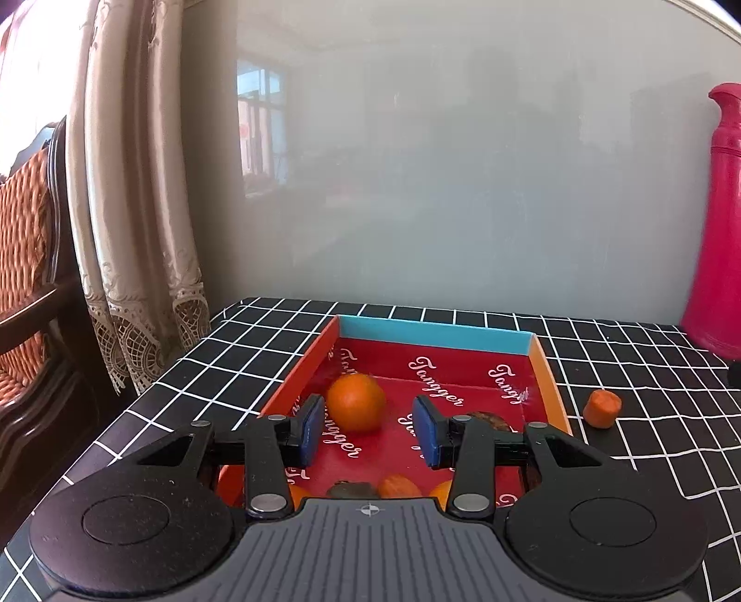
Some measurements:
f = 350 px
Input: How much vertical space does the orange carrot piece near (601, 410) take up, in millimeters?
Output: 22 mm
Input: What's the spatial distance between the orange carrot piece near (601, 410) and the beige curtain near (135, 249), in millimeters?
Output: 582 mm
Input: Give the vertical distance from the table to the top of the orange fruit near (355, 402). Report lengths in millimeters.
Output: 40 mm
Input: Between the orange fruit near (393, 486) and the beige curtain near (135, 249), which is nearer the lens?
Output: the orange fruit
